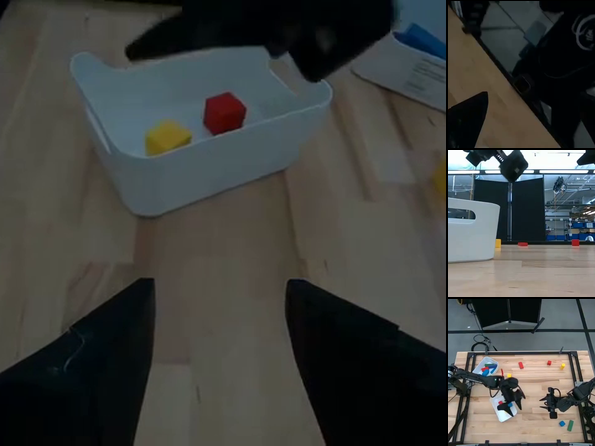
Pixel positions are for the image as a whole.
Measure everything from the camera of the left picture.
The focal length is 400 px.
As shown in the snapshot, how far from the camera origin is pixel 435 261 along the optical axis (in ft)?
1.20

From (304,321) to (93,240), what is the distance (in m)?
0.26

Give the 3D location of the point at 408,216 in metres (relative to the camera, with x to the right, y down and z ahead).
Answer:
(0.172, -0.006, 0.391)

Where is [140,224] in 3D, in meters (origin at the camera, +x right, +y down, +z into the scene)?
(-0.070, 0.002, 0.338)

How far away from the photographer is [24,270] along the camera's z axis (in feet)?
0.97

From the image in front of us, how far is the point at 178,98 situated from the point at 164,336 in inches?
9.88

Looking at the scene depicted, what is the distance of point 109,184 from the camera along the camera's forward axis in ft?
1.18

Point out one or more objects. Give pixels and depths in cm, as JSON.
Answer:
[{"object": "yellow cube", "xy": [166, 136], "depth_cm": 34.0}, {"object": "red cube", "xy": [222, 112], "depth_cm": 38.6}]

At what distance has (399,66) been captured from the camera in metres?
0.48

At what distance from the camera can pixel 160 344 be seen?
0.28 m

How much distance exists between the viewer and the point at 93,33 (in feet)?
1.61

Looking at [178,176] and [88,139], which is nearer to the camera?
[178,176]

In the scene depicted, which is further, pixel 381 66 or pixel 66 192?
pixel 381 66

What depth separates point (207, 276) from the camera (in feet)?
1.05

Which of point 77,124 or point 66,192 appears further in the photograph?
point 77,124

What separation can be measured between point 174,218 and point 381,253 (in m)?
0.18

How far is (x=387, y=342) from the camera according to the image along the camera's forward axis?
0.07 meters

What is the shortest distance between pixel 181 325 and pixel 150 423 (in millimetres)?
69
